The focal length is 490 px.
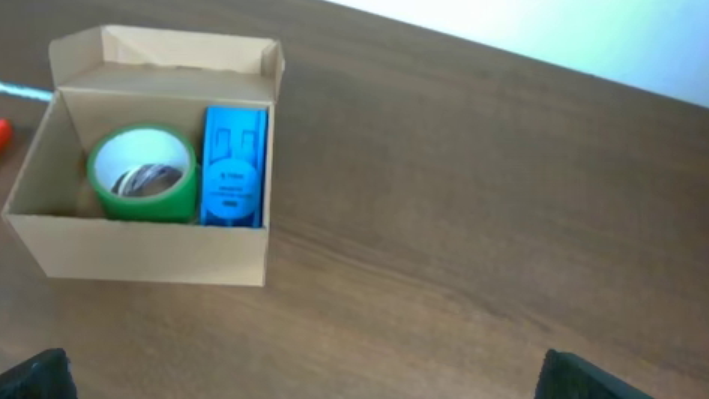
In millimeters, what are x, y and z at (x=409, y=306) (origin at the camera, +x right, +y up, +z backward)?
(50, -99, -457)

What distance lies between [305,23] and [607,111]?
43.0cm

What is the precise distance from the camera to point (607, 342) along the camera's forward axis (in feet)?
1.562

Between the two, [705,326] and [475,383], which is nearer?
[475,383]

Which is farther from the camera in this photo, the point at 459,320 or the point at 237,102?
the point at 459,320

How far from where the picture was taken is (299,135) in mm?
555

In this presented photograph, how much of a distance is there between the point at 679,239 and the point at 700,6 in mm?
293

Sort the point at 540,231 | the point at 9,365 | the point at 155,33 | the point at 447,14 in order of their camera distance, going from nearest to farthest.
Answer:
the point at 9,365, the point at 155,33, the point at 540,231, the point at 447,14

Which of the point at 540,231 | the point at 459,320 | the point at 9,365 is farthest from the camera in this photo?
the point at 540,231

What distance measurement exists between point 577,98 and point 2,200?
704mm

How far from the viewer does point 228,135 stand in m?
0.426

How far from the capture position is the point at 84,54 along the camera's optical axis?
0.453 m

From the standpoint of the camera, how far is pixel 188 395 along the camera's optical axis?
37.4 centimetres

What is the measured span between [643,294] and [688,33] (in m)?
0.365

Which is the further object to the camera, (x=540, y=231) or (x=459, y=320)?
(x=540, y=231)

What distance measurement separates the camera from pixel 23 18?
586 mm

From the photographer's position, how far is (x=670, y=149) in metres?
0.662

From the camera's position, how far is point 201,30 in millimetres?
634

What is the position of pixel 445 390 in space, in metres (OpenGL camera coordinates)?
(0.076, -0.161, -0.418)

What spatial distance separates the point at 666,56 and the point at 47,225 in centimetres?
75.9

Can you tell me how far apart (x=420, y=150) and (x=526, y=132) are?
150mm

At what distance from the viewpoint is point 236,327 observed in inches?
16.25

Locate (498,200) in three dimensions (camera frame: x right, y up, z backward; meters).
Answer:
(0.158, -0.001, -0.554)
